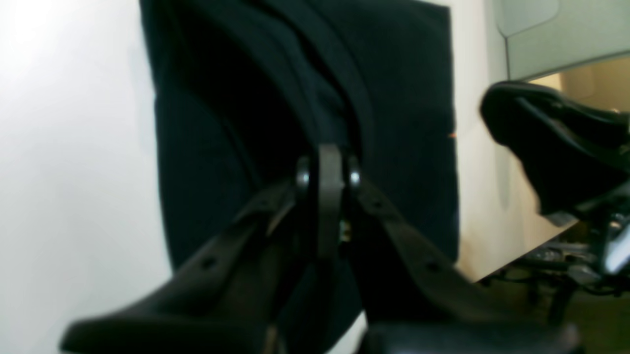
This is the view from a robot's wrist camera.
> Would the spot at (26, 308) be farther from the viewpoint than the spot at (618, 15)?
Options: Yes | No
No
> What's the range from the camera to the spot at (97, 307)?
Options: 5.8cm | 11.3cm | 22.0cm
11.3cm
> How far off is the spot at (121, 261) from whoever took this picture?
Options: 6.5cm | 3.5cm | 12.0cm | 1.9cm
12.0cm
